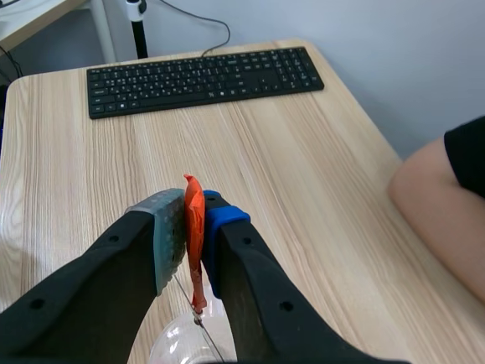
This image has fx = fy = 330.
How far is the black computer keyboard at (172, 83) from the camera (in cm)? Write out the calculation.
Actual size ≈ 41.5 cm
Edges: (88, 94), (314, 67)
Apparent size = √((314 - 88)² + (94 - 67)²) = 228 px
Depth = focal length · actual size / apparent size = 330 · 41.5 / 228 = 60.1 cm
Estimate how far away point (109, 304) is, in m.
0.078
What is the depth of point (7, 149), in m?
0.501
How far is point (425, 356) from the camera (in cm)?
36.2
